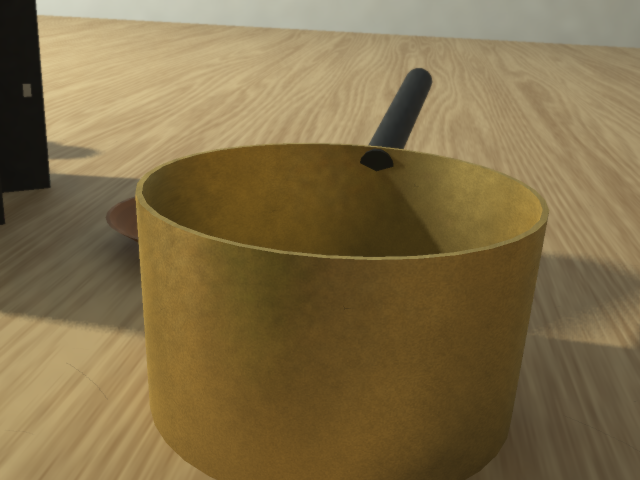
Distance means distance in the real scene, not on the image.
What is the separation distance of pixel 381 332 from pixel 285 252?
4.9 centimetres

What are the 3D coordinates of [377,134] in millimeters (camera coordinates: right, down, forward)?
(37, -68, 489)

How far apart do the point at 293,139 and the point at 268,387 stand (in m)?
0.73

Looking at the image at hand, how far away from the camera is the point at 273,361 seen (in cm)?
30.2

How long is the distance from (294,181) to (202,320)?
0.579 feet

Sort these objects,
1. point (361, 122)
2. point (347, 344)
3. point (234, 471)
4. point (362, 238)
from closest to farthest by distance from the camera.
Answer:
1. point (347, 344)
2. point (234, 471)
3. point (362, 238)
4. point (361, 122)

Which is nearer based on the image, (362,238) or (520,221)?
(520,221)

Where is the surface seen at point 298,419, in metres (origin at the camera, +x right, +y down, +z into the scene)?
(-0.009, 0.074, 0.310)

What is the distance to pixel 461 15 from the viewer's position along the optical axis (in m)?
2.78

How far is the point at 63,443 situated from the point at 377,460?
0.496 ft

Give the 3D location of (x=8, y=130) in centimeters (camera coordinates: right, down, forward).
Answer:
(-29.5, -10.4, 71.4)

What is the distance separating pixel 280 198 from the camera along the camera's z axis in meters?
0.47

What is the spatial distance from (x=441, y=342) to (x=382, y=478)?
0.217 feet

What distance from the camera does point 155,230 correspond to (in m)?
0.32

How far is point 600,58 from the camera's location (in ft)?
7.52

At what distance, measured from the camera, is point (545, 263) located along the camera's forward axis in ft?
2.01

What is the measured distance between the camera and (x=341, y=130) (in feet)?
3.57

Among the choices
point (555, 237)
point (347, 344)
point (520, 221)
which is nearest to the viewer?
point (347, 344)

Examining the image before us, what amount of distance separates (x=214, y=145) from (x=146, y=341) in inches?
24.25

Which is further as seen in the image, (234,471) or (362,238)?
(362,238)

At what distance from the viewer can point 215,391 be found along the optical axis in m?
0.32

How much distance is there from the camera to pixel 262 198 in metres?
0.47
